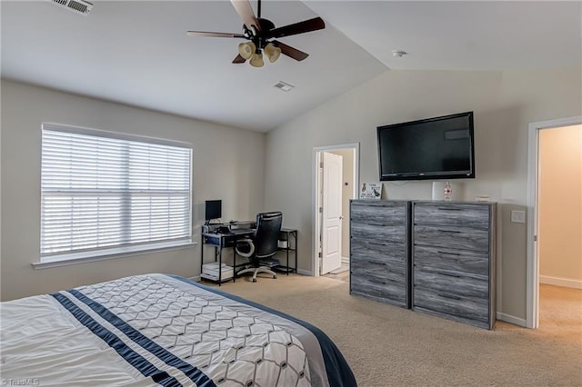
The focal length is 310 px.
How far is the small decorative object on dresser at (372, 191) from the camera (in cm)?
449.6
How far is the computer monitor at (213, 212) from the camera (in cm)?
498.4
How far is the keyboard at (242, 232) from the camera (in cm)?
507.4
